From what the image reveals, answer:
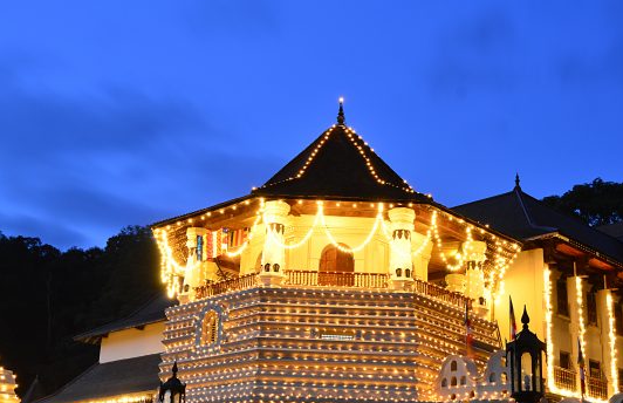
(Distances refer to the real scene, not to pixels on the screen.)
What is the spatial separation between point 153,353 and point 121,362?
1606 millimetres

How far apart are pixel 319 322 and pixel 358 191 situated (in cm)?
337

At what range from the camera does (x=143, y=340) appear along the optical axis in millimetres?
32456

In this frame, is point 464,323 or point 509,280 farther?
point 509,280

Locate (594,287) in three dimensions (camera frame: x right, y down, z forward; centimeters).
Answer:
(888, 270, 2664)

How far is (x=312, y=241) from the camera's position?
71.3 feet

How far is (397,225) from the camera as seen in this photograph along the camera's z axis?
65.3 ft

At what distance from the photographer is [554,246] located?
24.5m

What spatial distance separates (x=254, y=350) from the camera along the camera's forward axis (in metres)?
18.9

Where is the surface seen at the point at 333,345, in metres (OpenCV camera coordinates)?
(0.48, 3.18, 18.91)

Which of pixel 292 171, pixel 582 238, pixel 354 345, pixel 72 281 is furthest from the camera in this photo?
pixel 72 281

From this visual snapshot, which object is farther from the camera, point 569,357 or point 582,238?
point 582,238

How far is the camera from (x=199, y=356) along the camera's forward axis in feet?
66.4

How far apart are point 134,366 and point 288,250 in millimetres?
12373

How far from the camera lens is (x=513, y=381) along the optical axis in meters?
9.75

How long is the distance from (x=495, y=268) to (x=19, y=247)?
4990 centimetres

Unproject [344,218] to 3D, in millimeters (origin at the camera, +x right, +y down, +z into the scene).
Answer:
(841, 429, 21560)

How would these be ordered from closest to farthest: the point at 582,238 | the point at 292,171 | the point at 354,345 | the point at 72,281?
the point at 354,345
the point at 292,171
the point at 582,238
the point at 72,281

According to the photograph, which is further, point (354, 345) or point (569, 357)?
point (569, 357)

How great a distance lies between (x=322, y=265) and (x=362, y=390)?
13.8ft

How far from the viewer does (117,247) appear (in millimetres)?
66062

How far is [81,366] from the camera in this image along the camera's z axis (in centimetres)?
5205

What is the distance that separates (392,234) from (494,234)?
3662 millimetres
